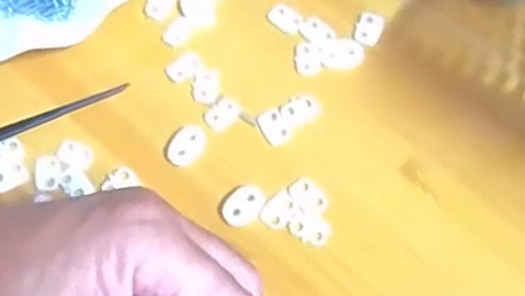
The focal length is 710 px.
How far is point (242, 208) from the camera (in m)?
0.352
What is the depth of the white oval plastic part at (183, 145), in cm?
36.8
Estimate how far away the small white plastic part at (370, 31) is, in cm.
39.1
